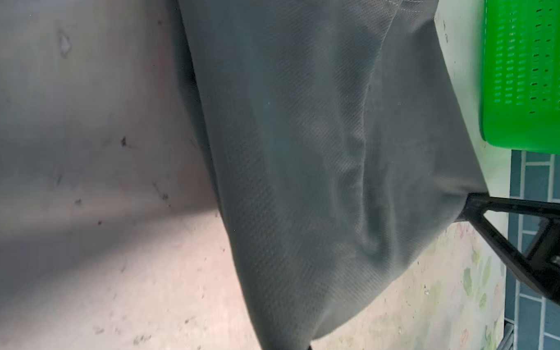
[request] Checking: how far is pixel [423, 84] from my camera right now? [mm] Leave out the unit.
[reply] 211
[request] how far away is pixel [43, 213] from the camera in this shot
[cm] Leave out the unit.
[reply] 10.2
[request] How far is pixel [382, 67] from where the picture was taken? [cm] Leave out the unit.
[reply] 18.9
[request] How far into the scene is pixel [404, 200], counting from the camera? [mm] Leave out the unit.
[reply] 183
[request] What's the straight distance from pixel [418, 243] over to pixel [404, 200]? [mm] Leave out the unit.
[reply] 29
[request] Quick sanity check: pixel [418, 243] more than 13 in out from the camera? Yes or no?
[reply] no
